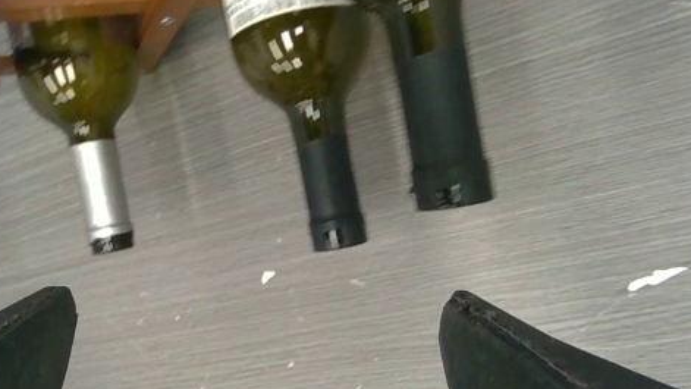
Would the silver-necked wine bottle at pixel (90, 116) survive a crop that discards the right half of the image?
yes
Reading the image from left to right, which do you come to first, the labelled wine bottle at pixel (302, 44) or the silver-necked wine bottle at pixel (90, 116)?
the silver-necked wine bottle
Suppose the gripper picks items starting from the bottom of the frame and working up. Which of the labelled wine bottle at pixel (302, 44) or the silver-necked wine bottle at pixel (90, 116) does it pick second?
the labelled wine bottle
